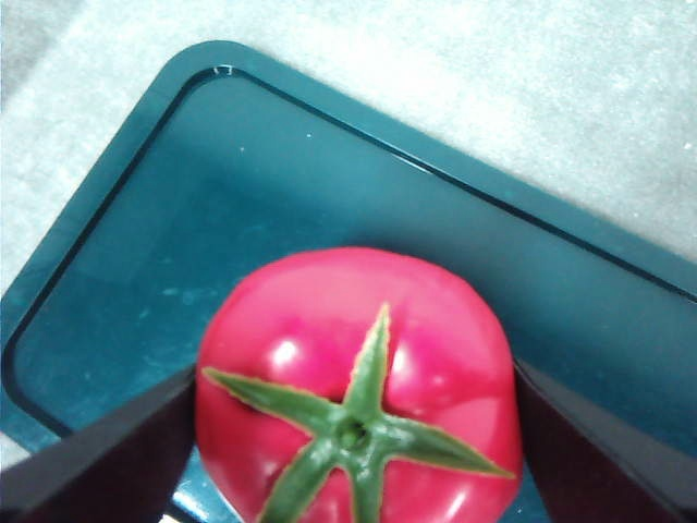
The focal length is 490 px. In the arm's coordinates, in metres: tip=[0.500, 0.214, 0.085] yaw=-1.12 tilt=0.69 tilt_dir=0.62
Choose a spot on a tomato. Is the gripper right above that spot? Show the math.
Tomato: pixel (354, 381)
Going straight down, the gripper lands at: (361, 378)
Gap right in the picture ≈ 0.002 m
Gap up in the picture ≈ -0.003 m
Picture right, in the arm's axes = (cos(yaw), sin(yaw)) = (cos(-1.12), sin(-1.12)) = (0.436, -0.900)
Picture up, in the arm's axes = (-sin(yaw), cos(yaw)) = (0.900, 0.436)
Move = gap right × picture right + gap up × picture up = 0.002 × (0.436, -0.900) + (-0.003) × (0.900, 0.436) = (-0.002, -0.003) m
New position = tip + move = (0.500, 0.214) + (-0.002, -0.003) = (0.498, 0.211) m
Distance to move = √((-0.002)² + (-0.003)²) = 0.004 m
Lined up (within 0.02 m)? 0.004 < 0.02, so yes
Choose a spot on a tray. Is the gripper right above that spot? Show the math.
Tray: pixel (164, 218)
Going straight down, the gripper lands at: (361, 378)
Gap right in the picture ≈ -0.076 m
Gap up in the picture ≈ 0.059 m
Picture right, in the arm's axes = (cos(yaw), sin(yaw)) = (cos(-1.12), sin(-1.12)) = (0.436, -0.900)
Picture up, in the arm's axes = (-sin(yaw), cos(yaw)) = (0.900, 0.436)
Move = gap right × picture right + gap up × picture up = -0.076 × (0.436, -0.900) + 0.059 × (0.900, 0.436) = (0.020, 0.094) m
New position = tip + move = (0.500, 0.214) + (0.020, 0.094) = (0.520, 0.308) m
Distance to move = √(0.020² + 0.094²) = 0.096 m
Lined up (within 0.02 m)? 0.096 ≥ 0.02, so no
